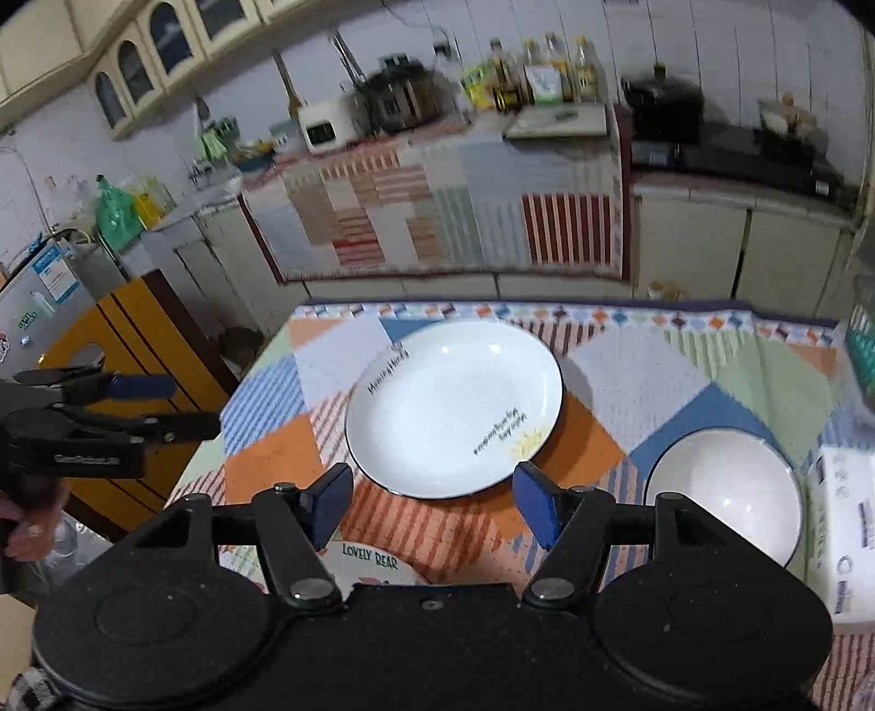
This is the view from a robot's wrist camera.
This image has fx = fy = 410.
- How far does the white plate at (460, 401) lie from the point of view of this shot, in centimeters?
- 39.7cm
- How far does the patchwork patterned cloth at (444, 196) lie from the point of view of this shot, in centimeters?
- 113.8cm
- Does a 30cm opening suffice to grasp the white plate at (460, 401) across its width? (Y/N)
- Y
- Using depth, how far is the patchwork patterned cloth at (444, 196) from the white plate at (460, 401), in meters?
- 0.938m
